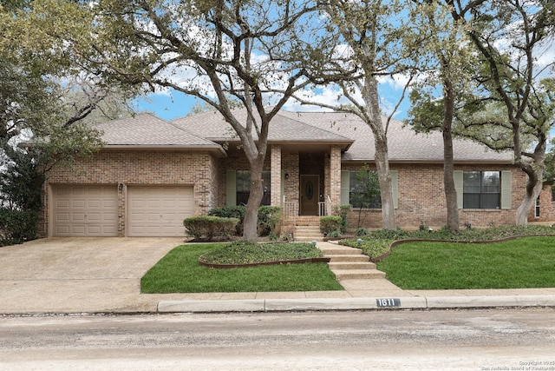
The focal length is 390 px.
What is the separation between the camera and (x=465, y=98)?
1628 cm

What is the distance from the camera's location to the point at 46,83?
1446 cm

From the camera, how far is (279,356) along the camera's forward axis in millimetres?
4770

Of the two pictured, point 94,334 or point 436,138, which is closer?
point 94,334

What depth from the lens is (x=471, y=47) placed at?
12211 millimetres

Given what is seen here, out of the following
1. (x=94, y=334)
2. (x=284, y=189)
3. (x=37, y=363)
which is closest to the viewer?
(x=37, y=363)

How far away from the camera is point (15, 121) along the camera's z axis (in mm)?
14547

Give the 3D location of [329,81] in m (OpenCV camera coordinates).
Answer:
(1.34, -2.69, 10.16)

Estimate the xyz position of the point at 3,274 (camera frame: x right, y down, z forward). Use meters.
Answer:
(-7.24, 2.33, 10.35)

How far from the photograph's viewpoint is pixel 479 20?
1478cm

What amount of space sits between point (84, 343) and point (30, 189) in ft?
41.6

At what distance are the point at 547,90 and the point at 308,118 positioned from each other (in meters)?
11.6

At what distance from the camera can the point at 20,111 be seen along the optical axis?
13688 mm

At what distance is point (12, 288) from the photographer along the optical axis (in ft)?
29.5

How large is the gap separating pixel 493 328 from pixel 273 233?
32.8 feet

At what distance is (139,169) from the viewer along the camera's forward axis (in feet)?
54.1

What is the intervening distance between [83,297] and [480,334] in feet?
24.5

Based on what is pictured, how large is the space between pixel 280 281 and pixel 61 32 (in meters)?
7.11

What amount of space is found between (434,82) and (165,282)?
877 cm

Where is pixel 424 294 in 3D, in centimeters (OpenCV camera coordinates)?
(304, 224, 811)

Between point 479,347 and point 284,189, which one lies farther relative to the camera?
point 284,189

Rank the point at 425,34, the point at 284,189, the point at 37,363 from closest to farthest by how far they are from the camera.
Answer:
the point at 37,363, the point at 425,34, the point at 284,189

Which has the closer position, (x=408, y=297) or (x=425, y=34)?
(x=408, y=297)
